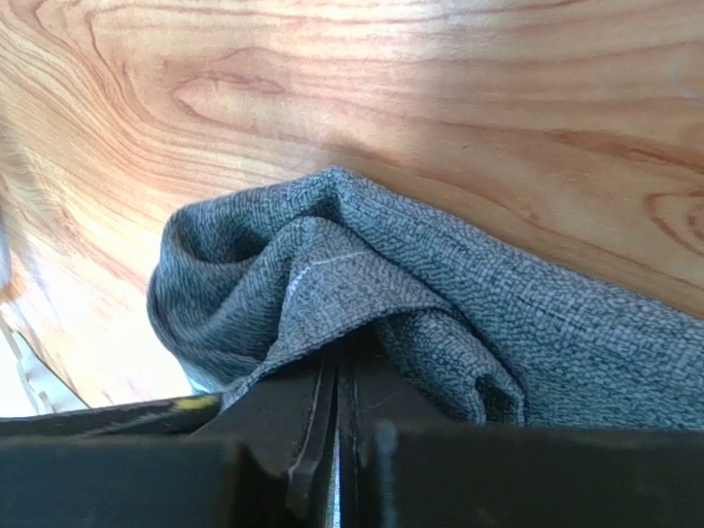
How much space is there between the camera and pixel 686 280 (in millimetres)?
92

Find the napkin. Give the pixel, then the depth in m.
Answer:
[601,342], 0.098 m

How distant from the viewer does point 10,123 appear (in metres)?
0.293

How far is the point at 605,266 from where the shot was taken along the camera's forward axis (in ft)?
0.330

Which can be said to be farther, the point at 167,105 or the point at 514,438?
the point at 167,105

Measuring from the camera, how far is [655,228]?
0.092 metres

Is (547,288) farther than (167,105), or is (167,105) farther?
(167,105)

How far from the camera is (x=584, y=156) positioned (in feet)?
0.309

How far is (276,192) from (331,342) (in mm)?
39

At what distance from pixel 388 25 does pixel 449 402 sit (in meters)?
0.066

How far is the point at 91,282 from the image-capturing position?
321mm

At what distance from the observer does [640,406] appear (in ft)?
0.324

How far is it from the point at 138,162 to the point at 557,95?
6.14 inches

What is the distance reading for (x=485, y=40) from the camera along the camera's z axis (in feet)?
0.315

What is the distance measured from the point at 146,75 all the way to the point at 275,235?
0.076m

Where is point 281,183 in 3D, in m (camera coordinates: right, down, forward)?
(-0.016, -0.018, 0.140)

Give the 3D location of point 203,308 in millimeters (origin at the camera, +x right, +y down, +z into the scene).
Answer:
(-34, 10, 143)

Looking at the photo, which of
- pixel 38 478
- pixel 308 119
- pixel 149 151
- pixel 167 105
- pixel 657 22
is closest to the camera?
pixel 38 478
